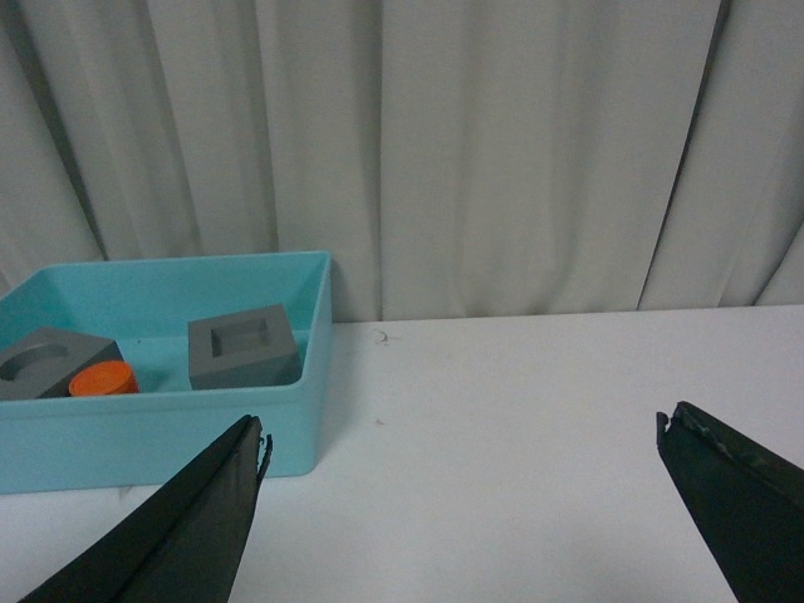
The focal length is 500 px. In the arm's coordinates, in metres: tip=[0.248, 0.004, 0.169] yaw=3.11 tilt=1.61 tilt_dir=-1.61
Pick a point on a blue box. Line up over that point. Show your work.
Blue box: at (135, 439)
Spot straight below the gripper: below the image
Offset right in the image ≈ -0.216 m
Offset up in the image ≈ 0.206 m
Image right, in the arm's axes = (cos(yaw), sin(yaw)) = (cos(3.11), sin(3.11)) = (-1.000, 0.032)
Image up, in the arm's axes = (-sin(yaw), cos(yaw)) = (-0.032, -1.000)
Move = offset right · image right + offset up · image up = -0.216 · (-1.000, 0.032) + 0.206 · (-0.032, -1.000) = (0.209, -0.213) m
Goal = tip + move = (0.248, 0.004) + (0.209, -0.213) = (0.457, -0.209) m
Length of the move = √(0.209² + (-0.213)²) = 0.298 m
Already lined up (within 0.02 m)? 0.298 ≥ 0.02, so no
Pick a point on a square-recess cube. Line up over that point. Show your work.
Square-recess cube: at (246, 348)
Spot straight below the gripper: below the image
Offset right in the image ≈ -0.154 m
Offset up in the image ≈ 0.302 m
Image right, in the arm's axes = (cos(yaw), sin(yaw)) = (cos(3.11), sin(3.11)) = (-1.000, 0.032)
Image up, in the arm's axes = (-sin(yaw), cos(yaw)) = (-0.032, -1.000)
Move = offset right · image right + offset up · image up = -0.154 · (-1.000, 0.032) + 0.302 · (-0.032, -1.000) = (0.144, -0.307) m
Goal = tip + move = (0.248, 0.004) + (0.144, -0.307) = (0.392, -0.303) m
Length of the move = √(0.144² + (-0.307)²) = 0.339 m
Already lined up (within 0.02 m)? 0.339 ≥ 0.02, so no
